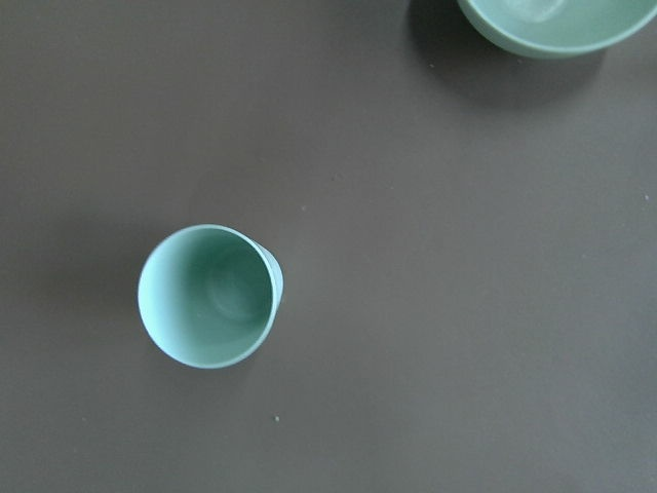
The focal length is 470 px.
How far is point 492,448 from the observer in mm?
331

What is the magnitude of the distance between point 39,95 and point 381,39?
254 millimetres

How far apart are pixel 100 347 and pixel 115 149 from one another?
146mm

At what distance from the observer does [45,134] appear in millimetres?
351

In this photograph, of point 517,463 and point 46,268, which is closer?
point 517,463

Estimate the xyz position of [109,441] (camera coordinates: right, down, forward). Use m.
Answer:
(-0.162, 0.145, 0.349)

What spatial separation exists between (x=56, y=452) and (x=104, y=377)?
68 millimetres

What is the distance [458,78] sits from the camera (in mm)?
330

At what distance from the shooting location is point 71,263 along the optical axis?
0.350 m

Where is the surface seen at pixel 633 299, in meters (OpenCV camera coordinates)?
(0.208, 0.037, 0.323)

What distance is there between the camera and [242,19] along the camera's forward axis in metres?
0.340

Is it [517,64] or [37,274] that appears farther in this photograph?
[37,274]

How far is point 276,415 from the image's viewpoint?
34.1 centimetres

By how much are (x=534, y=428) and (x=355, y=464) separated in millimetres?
127

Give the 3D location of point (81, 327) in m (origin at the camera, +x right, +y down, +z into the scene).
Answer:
(-0.183, 0.061, 0.350)

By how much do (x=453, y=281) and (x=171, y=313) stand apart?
0.188 m

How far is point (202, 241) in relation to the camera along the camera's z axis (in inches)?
12.00

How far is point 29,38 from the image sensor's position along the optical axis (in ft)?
1.151

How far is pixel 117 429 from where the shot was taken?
349 millimetres

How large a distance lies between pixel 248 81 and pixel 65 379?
0.257 m

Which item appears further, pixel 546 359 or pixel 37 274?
pixel 37 274
